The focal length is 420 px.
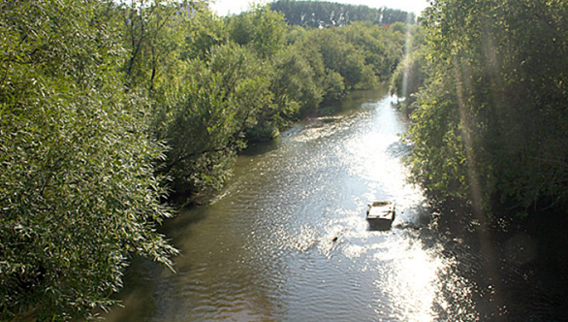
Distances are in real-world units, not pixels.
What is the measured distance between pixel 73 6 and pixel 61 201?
21.5 feet

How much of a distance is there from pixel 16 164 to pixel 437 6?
14585 millimetres

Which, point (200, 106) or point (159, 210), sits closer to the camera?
point (159, 210)

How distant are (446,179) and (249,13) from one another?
4506 centimetres

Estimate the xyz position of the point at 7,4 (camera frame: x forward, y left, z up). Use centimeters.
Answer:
(1002, 661, 374)

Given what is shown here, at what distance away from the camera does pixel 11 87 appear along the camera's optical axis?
875 cm

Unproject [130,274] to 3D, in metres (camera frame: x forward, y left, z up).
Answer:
(15.54, 5.72, -4.24)

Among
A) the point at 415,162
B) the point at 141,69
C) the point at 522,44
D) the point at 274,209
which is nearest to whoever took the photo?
the point at 522,44

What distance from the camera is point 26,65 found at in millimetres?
9123

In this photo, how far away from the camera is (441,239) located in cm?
1661

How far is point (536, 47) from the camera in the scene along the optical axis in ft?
38.1

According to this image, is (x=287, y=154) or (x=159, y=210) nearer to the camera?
(x=159, y=210)

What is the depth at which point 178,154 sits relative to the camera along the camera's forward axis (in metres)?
20.8

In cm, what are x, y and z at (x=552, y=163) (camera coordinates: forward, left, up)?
(1167, -754, -7)

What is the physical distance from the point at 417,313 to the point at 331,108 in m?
41.5

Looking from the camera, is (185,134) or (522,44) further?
(185,134)

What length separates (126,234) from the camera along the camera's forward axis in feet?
33.3

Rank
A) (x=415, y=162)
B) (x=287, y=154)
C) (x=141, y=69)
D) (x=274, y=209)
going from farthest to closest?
(x=287, y=154), (x=141, y=69), (x=274, y=209), (x=415, y=162)

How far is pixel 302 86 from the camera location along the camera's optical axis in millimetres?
44630

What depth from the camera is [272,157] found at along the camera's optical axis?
30.5 meters

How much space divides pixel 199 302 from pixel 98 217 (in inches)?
212

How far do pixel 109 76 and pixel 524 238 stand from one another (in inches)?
626

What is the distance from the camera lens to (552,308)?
11540mm
